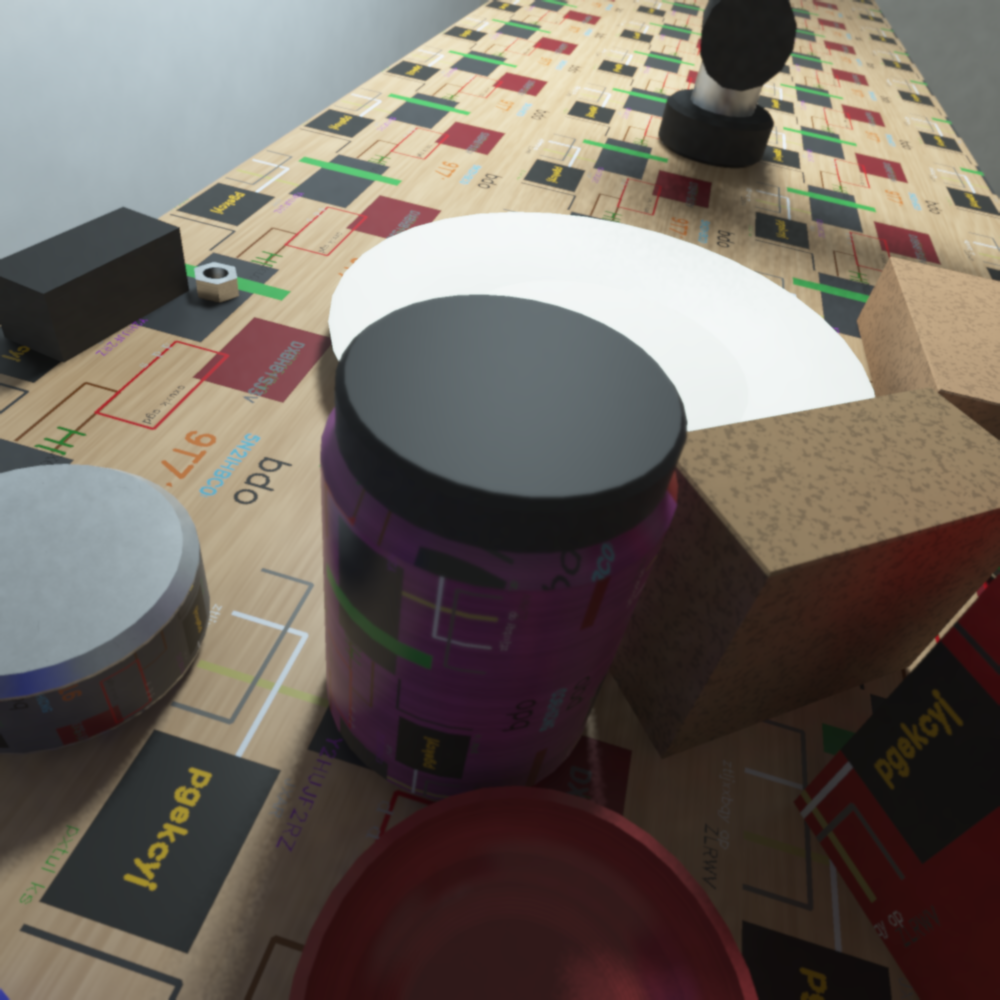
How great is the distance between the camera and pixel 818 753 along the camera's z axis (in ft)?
0.792

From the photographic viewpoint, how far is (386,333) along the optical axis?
0.549 feet

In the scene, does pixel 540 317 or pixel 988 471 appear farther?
pixel 988 471

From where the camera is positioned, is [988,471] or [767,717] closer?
[988,471]

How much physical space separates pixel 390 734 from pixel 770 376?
28.3 centimetres

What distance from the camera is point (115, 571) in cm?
21.1

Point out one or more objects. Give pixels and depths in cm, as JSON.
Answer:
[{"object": "box", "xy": [808, 561], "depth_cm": 17.8}, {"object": "block", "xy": [90, 282], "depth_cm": 32.5}]

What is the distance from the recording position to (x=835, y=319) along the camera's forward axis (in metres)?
0.460

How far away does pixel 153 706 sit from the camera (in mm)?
222

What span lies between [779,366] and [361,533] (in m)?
0.305

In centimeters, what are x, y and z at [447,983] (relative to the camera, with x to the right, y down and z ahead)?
(-1.2, 11.3, 17.8)

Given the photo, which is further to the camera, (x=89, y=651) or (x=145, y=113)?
(x=145, y=113)

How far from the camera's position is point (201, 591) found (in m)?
0.228

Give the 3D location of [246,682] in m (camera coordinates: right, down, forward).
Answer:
(-0.077, 0.055, 0.231)

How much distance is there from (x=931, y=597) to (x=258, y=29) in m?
0.939

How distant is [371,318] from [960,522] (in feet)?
0.853

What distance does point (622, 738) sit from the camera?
0.236 meters

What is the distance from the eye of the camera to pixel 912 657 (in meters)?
0.265
